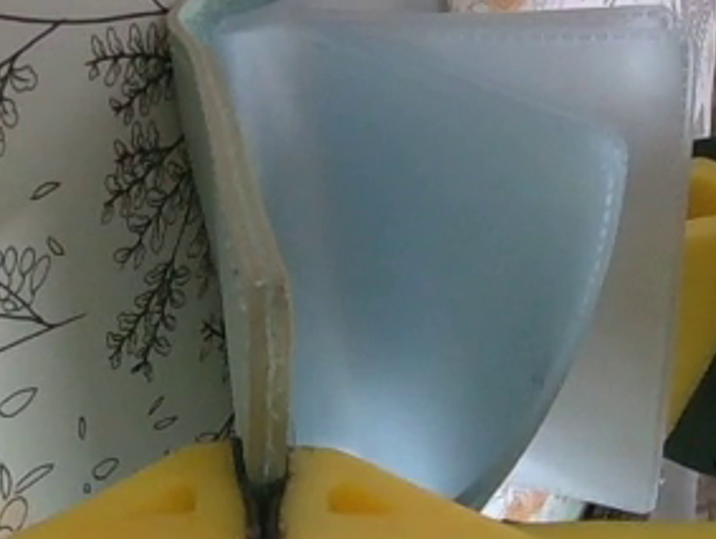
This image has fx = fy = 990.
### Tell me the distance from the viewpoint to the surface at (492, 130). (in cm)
Roughly 12.1cm

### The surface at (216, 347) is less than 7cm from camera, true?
Nope

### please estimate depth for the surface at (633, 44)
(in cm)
Roughly 12.3cm

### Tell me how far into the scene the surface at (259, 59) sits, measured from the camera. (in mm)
Roughly 136mm

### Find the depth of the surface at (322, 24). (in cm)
Roughly 13.5cm

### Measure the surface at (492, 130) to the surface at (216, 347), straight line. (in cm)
Roughly 6.6cm

